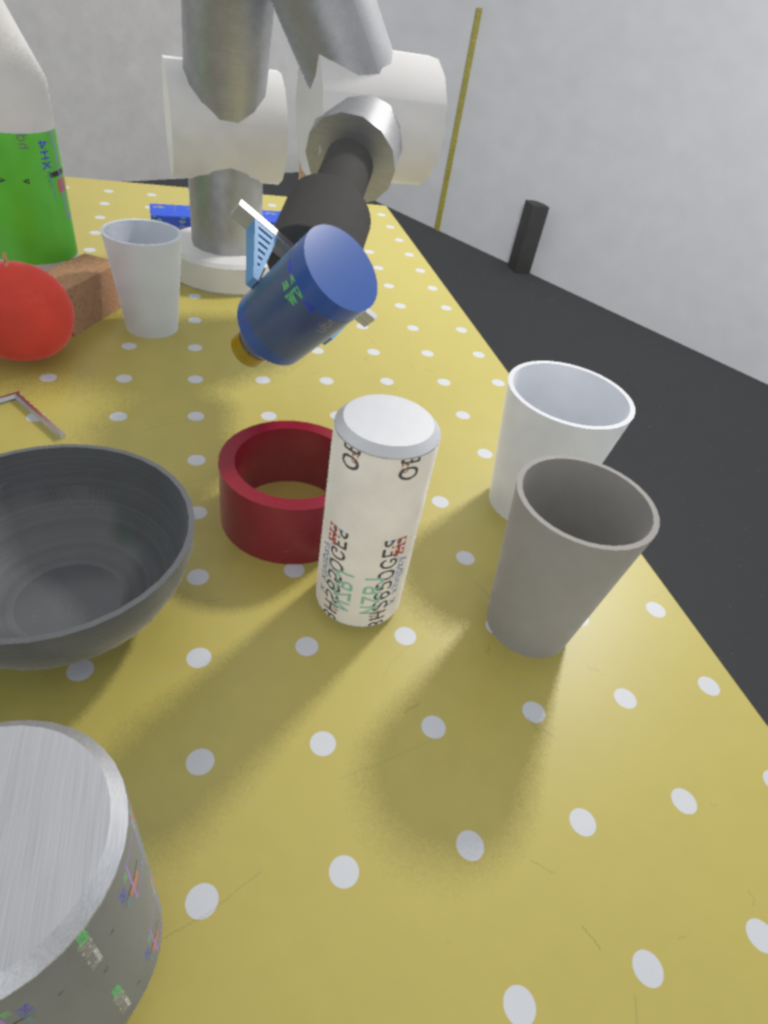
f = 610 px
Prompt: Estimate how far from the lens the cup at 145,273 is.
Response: 54.1 cm

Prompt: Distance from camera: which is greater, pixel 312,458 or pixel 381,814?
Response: pixel 312,458

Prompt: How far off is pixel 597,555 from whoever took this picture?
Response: 29.4 cm

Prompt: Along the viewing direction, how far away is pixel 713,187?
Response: 247.3 cm

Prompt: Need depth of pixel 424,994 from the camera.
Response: 23.7 cm

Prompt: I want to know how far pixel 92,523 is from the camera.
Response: 37.4 cm

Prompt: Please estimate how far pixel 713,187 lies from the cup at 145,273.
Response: 272.1 cm

